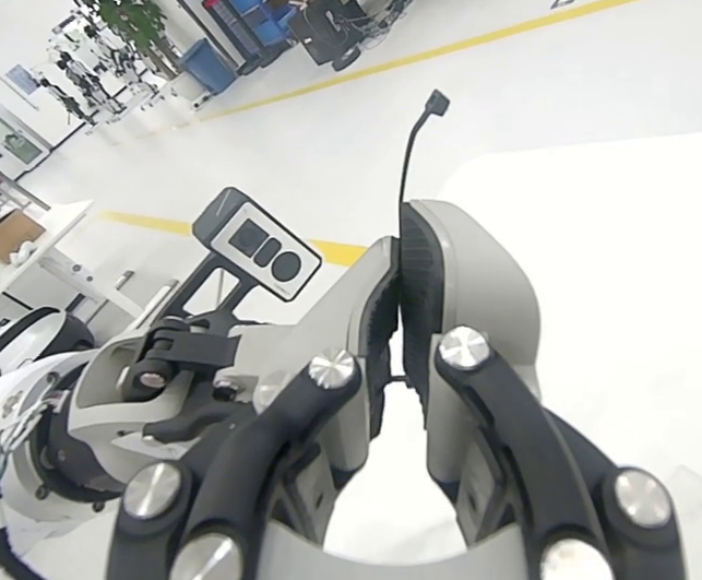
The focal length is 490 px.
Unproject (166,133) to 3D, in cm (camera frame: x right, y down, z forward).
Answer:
(-192.0, -168.9, 517.2)

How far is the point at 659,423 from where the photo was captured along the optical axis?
0.30m

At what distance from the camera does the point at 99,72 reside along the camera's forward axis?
592.7 centimetres

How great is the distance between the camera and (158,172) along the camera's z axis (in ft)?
14.57

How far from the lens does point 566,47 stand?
1907 millimetres

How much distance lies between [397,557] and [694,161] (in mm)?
404

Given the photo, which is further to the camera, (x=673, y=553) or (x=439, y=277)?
(x=439, y=277)

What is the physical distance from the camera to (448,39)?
270.3 centimetres

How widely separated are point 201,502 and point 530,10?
112.60 inches

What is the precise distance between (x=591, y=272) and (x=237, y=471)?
1.285 ft

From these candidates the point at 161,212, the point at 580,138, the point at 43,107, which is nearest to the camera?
the point at 580,138

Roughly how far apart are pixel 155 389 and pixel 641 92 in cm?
179.2

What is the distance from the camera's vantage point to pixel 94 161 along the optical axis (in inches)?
225.87

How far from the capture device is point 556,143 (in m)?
1.57

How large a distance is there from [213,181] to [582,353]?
11.120 feet

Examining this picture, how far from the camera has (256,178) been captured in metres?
3.05

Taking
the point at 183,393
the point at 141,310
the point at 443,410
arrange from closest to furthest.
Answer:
1. the point at 443,410
2. the point at 183,393
3. the point at 141,310

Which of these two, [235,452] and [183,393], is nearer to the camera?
[235,452]

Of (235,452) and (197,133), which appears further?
(197,133)

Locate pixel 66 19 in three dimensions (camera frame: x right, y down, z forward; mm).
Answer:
(-3349, -3255, 5767)

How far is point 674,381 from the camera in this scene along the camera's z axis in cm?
30.8

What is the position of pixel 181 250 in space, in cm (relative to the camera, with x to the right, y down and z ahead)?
(-96.1, -25.4, 291.8)

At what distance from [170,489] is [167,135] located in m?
5.63
